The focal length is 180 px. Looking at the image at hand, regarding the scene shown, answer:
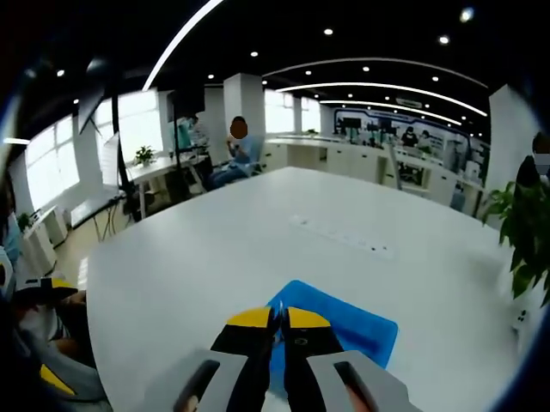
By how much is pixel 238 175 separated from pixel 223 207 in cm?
151.6

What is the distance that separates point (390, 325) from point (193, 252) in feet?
1.356

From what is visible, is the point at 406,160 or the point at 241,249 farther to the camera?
the point at 406,160

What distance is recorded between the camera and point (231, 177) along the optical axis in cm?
200.7

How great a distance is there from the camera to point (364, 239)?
1.374 ft

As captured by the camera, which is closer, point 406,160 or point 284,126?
point 406,160

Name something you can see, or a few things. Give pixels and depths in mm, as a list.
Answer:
- container (352, 333): 205 mm
- person (236, 150): 2041 mm

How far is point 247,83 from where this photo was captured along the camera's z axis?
3096 mm

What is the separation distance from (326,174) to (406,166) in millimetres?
4270

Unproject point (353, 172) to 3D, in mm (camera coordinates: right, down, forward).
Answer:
(1102, -657, 2402)

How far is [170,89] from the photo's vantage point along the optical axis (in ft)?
9.711

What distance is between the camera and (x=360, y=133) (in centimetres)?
477.0

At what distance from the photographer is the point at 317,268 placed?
0.345 meters

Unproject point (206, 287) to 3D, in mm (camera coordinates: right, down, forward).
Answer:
(-131, 129, 301)

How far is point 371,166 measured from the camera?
7.182 ft

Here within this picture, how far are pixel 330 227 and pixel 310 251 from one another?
0.122 metres

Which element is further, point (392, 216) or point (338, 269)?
point (392, 216)

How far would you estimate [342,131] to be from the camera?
485.1cm
